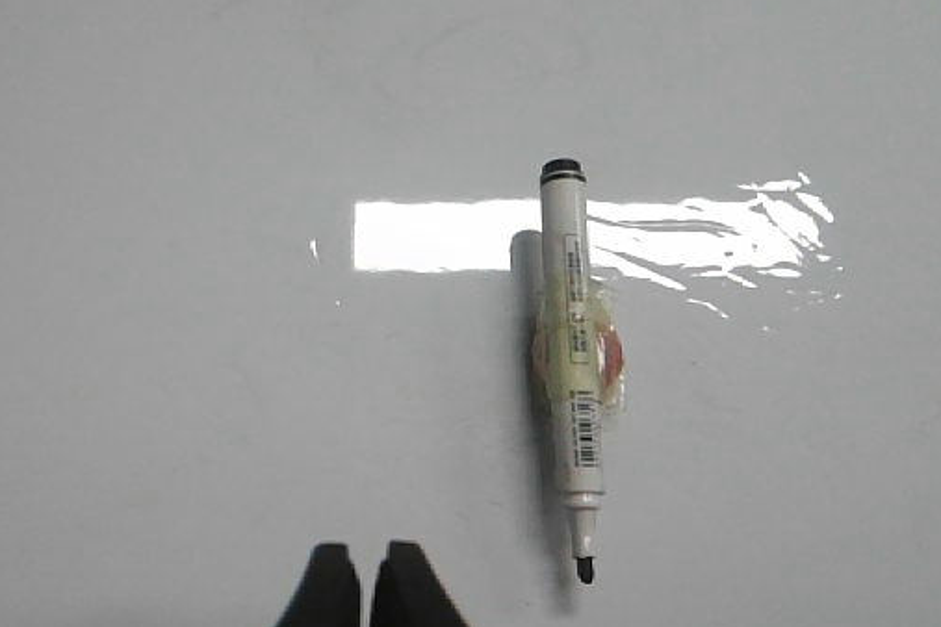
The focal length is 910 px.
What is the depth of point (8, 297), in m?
0.307
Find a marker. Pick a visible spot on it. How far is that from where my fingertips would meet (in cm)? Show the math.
Where the fingertips would meet: at (363, 608), depth ≈ 11.6 cm
Marker: at (574, 366), depth ≈ 29.2 cm
Ahead = object depth - fingertip depth = 29.2 - 11.6 = 17.6 cm
Right of the fingertips ≈ 6.7 cm
Down from the fingertips ≈ -2.7 cm
Distance = √(ahead² + right² + down²) = √(17.6² + 6.7² + (-2.7)²) = 19.0 cm
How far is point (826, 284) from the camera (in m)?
0.337
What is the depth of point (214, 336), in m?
0.309
